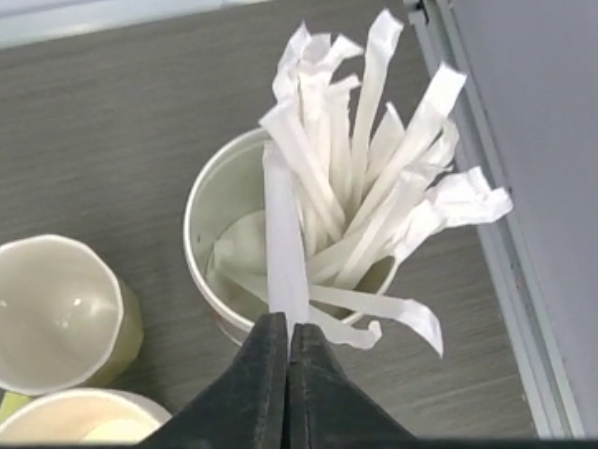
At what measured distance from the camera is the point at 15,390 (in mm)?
313

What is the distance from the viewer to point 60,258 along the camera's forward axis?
356 millimetres

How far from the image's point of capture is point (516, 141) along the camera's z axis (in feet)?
1.588

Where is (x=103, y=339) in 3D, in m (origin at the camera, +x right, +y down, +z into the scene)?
(-0.129, 0.076, 0.424)

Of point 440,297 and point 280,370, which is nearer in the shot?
point 280,370

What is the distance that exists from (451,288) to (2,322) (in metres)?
0.294

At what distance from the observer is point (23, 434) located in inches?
10.19

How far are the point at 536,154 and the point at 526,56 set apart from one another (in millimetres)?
68

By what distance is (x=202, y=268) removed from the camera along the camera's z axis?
333 millimetres

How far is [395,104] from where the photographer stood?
1.626 ft

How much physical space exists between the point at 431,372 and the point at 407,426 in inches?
1.63

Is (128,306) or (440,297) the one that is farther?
(440,297)

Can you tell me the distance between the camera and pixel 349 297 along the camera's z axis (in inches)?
10.97

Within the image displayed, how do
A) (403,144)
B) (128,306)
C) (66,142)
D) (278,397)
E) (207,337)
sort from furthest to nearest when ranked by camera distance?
(66,142) > (207,337) > (128,306) > (403,144) > (278,397)

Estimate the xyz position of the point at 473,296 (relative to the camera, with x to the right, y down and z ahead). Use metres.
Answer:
(0.125, 0.052, 0.463)

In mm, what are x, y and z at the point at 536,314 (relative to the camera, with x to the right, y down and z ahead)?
(179, 68, 483)

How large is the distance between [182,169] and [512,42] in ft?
0.827

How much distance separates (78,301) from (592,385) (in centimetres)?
35.7

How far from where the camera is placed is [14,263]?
0.344 m

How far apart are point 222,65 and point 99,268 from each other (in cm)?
21.0

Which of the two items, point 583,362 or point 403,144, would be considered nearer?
point 403,144

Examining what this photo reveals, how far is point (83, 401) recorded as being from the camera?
0.848 feet

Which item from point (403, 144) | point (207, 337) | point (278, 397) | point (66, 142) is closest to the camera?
point (278, 397)
